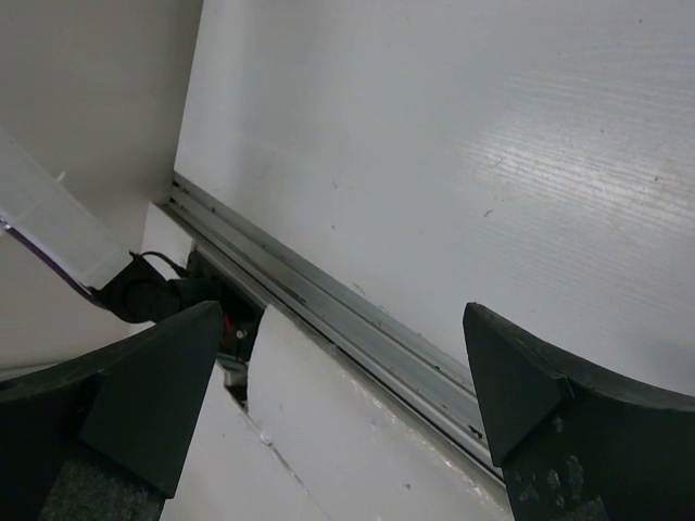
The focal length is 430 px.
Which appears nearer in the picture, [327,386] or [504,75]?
[504,75]

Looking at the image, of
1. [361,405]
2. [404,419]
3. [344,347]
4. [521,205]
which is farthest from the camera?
[344,347]

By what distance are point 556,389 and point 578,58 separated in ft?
0.81

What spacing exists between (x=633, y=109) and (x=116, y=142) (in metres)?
0.69

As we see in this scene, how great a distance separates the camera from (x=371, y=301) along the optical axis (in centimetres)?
37.4

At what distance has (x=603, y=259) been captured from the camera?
0.801 ft

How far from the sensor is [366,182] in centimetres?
37.9

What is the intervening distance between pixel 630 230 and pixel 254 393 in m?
0.41

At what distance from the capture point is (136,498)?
9.4 cm

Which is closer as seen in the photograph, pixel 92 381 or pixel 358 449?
pixel 92 381

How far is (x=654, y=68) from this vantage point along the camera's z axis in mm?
228

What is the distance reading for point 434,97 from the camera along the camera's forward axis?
329 mm

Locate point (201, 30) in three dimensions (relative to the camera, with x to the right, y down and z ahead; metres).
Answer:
(-0.231, -0.336, 0.625)

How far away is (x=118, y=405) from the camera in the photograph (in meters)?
0.09

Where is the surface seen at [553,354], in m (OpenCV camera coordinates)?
(0.044, 0.022, 0.095)

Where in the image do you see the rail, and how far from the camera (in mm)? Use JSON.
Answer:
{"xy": [326, 304], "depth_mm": 422}

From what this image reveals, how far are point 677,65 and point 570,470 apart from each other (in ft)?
0.79

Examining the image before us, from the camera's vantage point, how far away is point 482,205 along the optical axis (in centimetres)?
29.9
